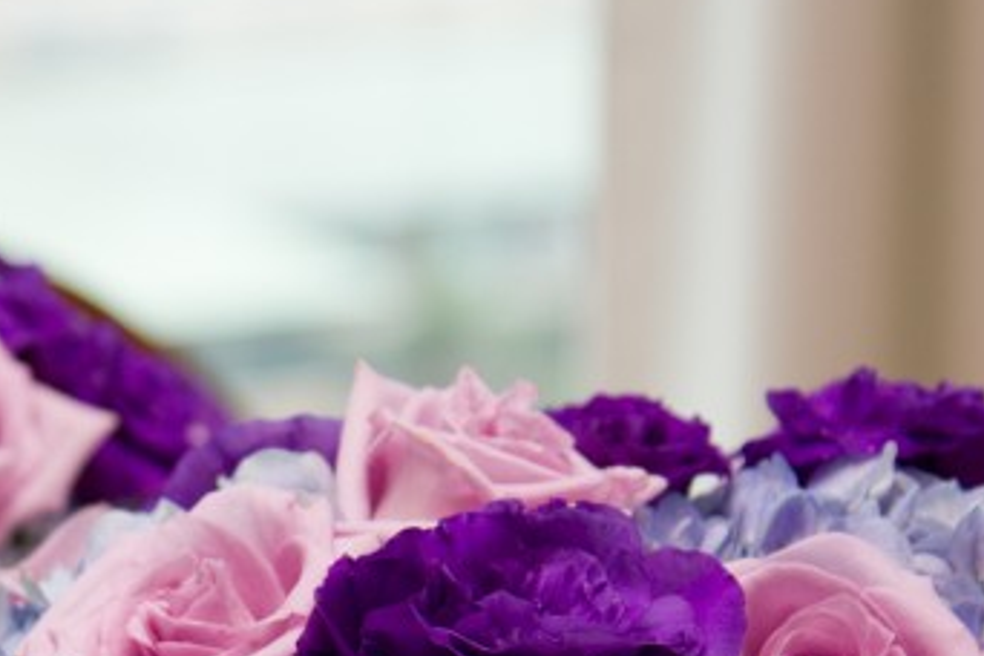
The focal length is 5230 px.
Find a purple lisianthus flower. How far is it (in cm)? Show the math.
Location: (522, 628)
Endpoints: (297, 645), (746, 608)
Size in the image = sqrt((746 - 297)^2 + (645 - 608)^2) = 451 px
Physical size: about 7.2 cm
Depth = focal length * physical size / size in the image = 5230 * 7.2 / 451 = 83.5 cm
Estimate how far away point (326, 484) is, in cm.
90.7
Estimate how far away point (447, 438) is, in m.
0.902
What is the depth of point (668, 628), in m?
0.832
